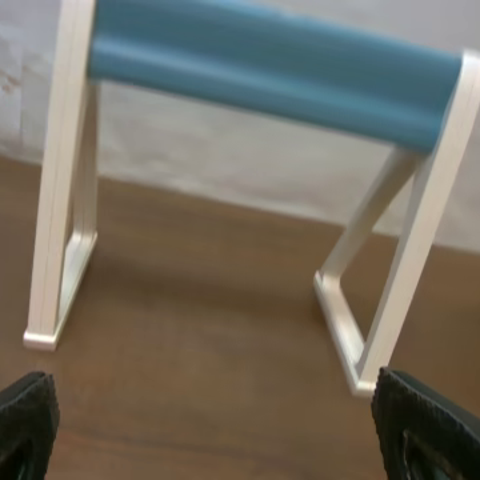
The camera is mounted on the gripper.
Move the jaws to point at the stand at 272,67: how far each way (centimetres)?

3.4 cm to the right and 3.7 cm up

